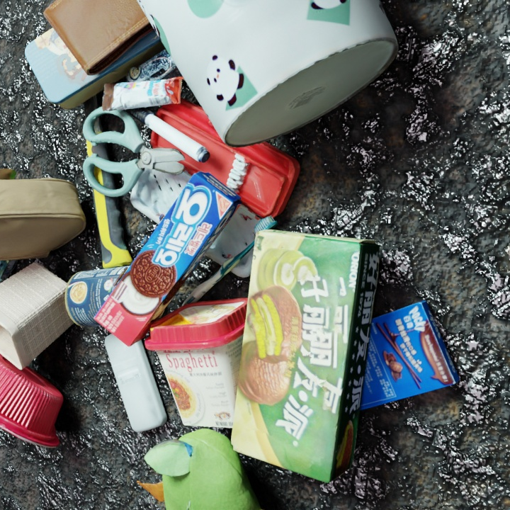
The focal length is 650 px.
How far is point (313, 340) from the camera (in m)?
0.637
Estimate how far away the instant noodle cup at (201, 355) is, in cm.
74.4
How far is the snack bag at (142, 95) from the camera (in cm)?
77.4
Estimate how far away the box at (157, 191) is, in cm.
77.6
